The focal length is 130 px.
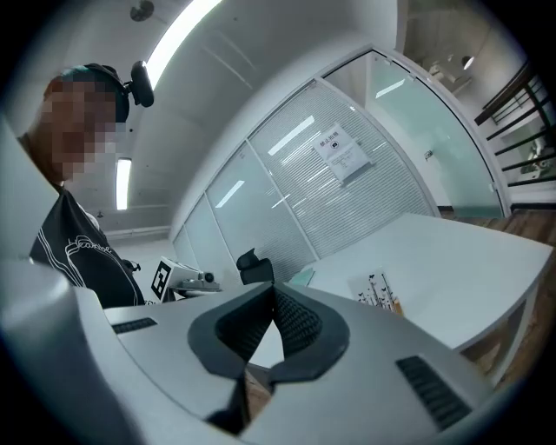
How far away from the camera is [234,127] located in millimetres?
1644

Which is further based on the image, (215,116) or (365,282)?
(215,116)

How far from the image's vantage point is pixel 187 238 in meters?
2.547

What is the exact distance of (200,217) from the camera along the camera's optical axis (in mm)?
2185

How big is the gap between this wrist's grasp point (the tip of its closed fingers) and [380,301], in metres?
0.287

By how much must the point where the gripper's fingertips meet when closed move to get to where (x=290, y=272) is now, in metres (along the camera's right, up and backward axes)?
(0.163, -0.528, -1.258)

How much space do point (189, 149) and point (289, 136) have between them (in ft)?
7.547

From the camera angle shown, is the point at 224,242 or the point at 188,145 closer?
the point at 224,242

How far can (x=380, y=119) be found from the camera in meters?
0.866

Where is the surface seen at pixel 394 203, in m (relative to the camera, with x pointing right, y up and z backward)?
(0.954, 0.124, -0.838)

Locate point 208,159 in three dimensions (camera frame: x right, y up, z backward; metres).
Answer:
(-1.140, 1.014, -1.966)

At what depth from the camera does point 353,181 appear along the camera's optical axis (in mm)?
1000

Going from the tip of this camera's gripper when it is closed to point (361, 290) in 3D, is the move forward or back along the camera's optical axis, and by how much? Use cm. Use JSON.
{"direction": "forward", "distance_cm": 14.0}

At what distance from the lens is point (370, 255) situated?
1.976 feet

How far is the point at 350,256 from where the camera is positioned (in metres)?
0.781

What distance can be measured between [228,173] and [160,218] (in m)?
3.098

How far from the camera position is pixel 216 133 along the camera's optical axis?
6.067 feet

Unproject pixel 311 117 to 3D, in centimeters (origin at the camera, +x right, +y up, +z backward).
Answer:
(35.8, 103.4, -111.4)

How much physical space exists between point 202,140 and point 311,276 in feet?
9.085

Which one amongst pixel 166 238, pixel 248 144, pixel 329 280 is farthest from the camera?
pixel 166 238

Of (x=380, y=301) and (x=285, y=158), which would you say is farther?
(x=285, y=158)

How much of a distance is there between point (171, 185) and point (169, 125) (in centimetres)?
151.2

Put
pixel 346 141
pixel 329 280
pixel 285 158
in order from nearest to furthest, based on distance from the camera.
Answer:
pixel 329 280 < pixel 346 141 < pixel 285 158

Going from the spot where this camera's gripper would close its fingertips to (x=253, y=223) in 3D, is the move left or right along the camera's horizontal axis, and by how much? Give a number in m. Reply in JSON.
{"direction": "left", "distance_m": 0.271}

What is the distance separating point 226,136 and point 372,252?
2.241 metres

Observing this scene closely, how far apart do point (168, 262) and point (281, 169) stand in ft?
4.349

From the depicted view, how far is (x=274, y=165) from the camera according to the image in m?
1.362
